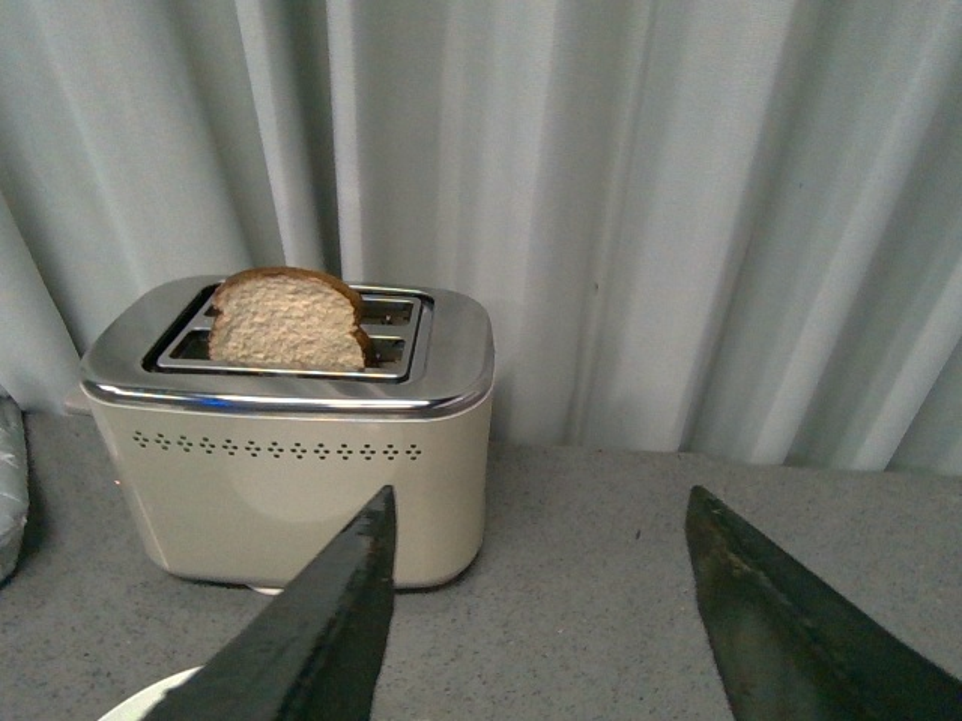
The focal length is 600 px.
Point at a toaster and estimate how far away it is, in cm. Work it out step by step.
Pixel: (245, 464)
Edge pixels: (96, 424), (485, 444)
Span in the image = √((485 - 96)² + (444 - 424)²) = 390 px
Real span ≈ 23.4 cm
Distance from the camera = focal length × real span / span in the image = 600 × 23.4 / 390 = 36.0 cm
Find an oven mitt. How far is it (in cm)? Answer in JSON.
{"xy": [11, 421], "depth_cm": 54.7}
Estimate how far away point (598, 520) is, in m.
0.518
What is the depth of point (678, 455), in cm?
60.3
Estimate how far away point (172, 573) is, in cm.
42.7
